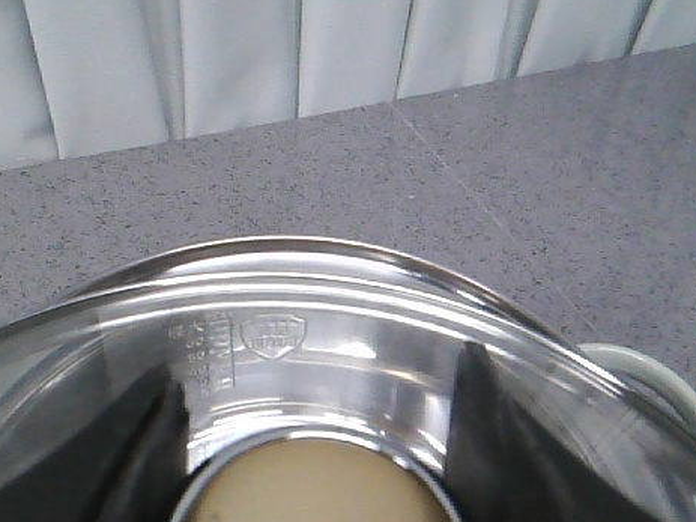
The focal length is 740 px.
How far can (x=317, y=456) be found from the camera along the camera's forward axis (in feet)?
0.354

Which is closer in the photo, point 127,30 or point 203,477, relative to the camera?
point 203,477

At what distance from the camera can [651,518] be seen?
3.36 inches

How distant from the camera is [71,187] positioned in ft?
1.703

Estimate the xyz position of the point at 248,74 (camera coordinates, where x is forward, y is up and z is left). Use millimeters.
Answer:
(569, 144, 77)

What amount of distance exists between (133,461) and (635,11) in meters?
0.729

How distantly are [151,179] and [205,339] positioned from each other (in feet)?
1.201

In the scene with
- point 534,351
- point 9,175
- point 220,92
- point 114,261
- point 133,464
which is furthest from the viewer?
point 220,92

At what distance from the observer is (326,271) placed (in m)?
0.250

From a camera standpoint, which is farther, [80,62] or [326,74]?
[326,74]

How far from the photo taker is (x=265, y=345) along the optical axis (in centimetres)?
19.6

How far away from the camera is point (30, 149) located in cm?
52.6

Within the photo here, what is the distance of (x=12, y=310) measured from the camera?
1.417ft

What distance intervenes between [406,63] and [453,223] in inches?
6.80

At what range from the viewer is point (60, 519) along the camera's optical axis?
7.7cm

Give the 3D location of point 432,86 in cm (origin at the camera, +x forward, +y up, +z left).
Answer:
(65.5, 15.4, -7.4)

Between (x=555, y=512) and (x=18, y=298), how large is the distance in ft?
1.359

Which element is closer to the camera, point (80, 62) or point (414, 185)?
point (80, 62)

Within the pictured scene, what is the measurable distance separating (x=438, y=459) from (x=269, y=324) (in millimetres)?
62

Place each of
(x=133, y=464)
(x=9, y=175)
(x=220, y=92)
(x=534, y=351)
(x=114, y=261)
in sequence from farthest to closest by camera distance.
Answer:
(x=220, y=92), (x=9, y=175), (x=114, y=261), (x=534, y=351), (x=133, y=464)

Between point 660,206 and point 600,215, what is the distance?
51 mm

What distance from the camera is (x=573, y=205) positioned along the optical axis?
55.0 cm

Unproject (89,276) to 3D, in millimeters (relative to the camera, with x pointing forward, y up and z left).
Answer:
(458, -9, 161)
